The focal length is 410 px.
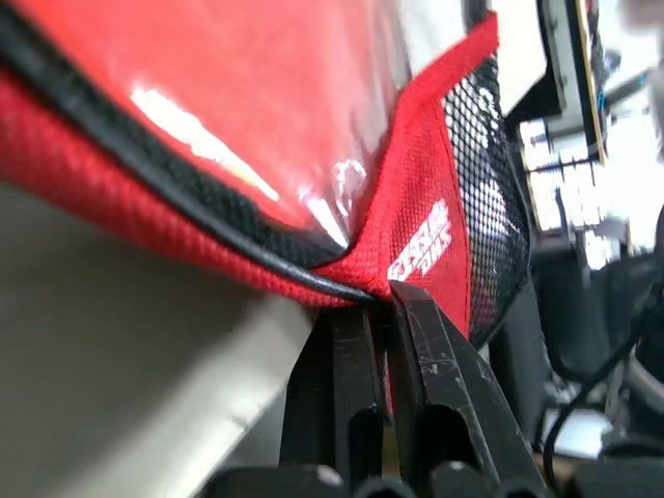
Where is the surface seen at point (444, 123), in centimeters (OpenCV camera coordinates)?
(4.3, -4.8, 15.4)

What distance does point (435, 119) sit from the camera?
0.15 m

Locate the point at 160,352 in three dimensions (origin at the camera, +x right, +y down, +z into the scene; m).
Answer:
(-0.042, 0.025, 0.100)

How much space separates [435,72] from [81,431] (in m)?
0.15

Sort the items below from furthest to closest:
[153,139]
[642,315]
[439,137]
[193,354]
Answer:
1. [642,315]
2. [439,137]
3. [193,354]
4. [153,139]

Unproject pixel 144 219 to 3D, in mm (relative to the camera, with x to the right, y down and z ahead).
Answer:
(-33, -5, 71)

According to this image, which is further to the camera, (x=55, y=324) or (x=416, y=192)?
(x=416, y=192)

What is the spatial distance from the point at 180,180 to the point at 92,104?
0.72 inches

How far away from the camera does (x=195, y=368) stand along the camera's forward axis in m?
0.11

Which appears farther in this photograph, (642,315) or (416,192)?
(642,315)

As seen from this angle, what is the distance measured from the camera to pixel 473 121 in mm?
182

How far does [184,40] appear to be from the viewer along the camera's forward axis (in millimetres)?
89

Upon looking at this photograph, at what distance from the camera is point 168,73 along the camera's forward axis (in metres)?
0.09

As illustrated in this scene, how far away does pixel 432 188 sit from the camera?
13.8 cm

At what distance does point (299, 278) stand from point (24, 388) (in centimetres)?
5.7

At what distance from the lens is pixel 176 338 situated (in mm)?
104

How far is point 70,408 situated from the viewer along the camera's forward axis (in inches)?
3.26

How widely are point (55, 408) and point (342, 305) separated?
2.41 inches

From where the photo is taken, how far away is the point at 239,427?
0.11 m

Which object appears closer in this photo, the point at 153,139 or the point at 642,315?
the point at 153,139

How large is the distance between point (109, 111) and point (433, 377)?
2.68 inches

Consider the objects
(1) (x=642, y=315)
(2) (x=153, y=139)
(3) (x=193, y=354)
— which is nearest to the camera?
(2) (x=153, y=139)

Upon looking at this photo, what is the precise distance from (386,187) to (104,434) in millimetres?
87
